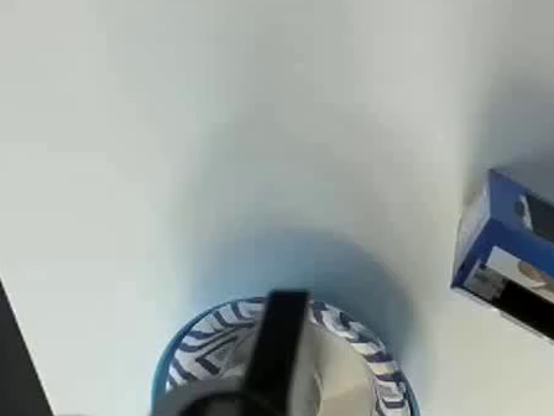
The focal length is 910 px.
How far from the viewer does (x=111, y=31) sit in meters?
0.575

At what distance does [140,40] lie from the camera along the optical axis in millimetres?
571

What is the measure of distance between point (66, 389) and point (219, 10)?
31.1 cm

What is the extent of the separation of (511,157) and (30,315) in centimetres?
36.1

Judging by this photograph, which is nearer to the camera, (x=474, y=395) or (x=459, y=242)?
(x=459, y=242)

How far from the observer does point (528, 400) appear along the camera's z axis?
581 mm

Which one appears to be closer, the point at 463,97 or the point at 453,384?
the point at 463,97

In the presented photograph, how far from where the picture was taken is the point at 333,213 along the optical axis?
0.574 meters

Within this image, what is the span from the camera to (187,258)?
2.021 ft

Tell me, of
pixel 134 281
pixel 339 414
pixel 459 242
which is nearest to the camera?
pixel 459 242

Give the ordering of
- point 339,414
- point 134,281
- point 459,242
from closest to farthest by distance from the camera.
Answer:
point 459,242
point 339,414
point 134,281

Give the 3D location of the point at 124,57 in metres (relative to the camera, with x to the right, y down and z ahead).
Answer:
(-0.093, -0.093, 0.579)

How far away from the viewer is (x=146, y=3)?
0.562 meters

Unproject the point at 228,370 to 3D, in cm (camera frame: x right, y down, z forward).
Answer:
(-3.0, 10.2, 57.1)

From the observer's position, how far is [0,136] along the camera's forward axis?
0.625m

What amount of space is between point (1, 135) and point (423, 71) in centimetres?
28.5

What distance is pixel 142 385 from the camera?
66.5 cm

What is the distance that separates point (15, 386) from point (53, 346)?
1.306 ft

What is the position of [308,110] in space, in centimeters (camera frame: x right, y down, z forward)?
(2.0, -5.9, 55.5)

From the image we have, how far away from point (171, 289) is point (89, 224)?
0.228ft

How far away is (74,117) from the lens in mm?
603

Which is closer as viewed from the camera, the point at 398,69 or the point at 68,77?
the point at 398,69

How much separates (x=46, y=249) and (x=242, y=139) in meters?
0.171
